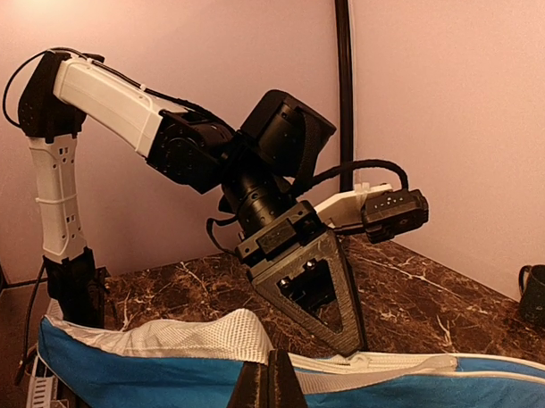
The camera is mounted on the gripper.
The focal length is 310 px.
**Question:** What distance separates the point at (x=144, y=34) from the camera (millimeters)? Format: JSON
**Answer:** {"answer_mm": 581}

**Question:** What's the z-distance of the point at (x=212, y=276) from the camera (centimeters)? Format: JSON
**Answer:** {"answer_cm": 64.3}

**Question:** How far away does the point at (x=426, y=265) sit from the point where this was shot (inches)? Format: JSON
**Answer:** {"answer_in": 25.0}

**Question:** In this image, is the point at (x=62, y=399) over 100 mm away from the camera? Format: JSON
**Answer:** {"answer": true}

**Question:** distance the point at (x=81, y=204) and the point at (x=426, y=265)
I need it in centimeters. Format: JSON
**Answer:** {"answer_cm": 80.7}

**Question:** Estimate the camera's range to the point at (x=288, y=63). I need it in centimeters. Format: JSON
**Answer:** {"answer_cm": 77.2}

